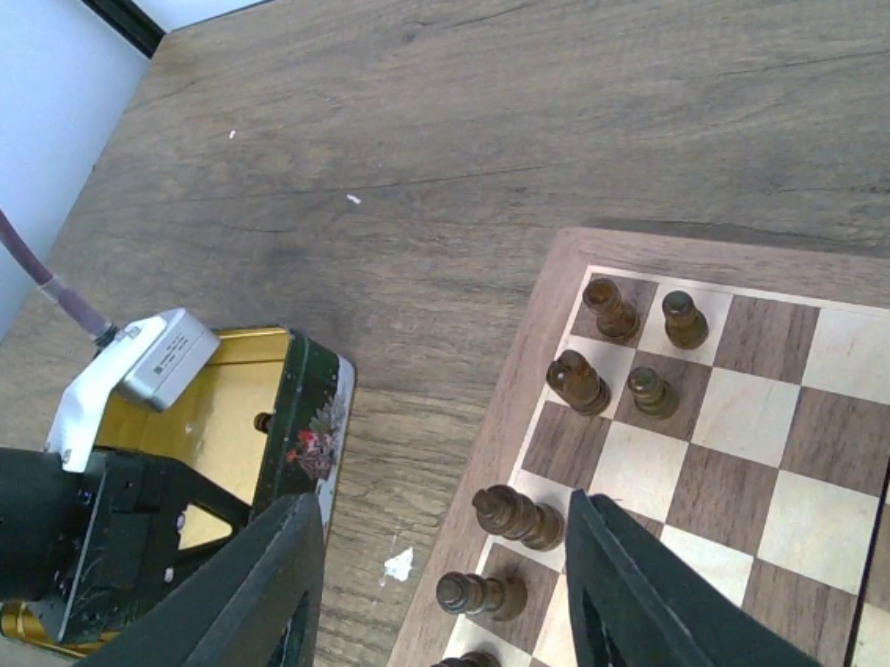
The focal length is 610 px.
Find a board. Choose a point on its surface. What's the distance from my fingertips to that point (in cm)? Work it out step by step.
Where the fingertips would meet: at (443, 531), depth ≈ 9.5 cm
Board: at (762, 479), depth ≈ 20.8 cm
Ahead = object depth - fingertip depth = 20.8 - 9.5 = 11.3 cm
Right of the fingertips ≈ 11.1 cm
Down from the fingertips ≈ 2.4 cm
Straight-line distance = √(ahead² + right² + down²) = √(11.3² + 11.1² + 2.4²) = 16.0 cm
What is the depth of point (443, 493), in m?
0.293
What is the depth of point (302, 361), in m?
0.311
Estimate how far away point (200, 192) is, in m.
0.515
